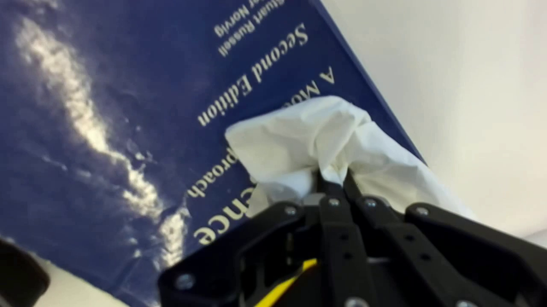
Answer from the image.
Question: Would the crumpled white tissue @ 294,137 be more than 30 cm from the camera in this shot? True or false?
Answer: False

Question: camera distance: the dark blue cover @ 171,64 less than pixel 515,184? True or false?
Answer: True

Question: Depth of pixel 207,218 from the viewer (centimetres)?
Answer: 16.7 cm

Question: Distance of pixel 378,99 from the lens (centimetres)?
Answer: 15.5 cm

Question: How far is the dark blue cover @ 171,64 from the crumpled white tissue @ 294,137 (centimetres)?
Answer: 6.4 cm

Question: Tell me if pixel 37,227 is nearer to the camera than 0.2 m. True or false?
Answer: True

